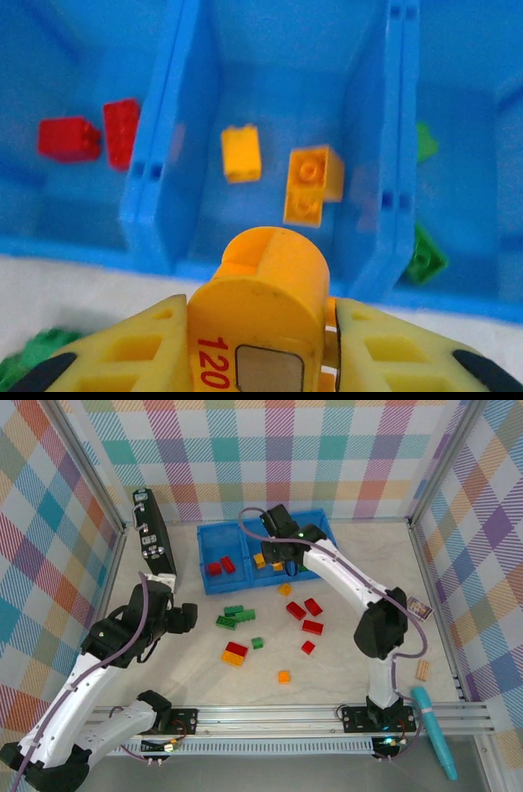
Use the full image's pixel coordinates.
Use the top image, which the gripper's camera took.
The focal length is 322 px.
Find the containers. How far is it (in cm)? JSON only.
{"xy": [159, 172], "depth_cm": 19.7}
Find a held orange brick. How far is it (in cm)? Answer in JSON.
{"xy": [269, 270], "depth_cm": 7.6}
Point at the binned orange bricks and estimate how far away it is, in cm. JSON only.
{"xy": [314, 184], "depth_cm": 26.4}
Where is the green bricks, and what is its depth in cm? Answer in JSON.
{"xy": [425, 256], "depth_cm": 27.0}
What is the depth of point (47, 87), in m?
0.297
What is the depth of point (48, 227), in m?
0.299
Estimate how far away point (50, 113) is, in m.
0.302
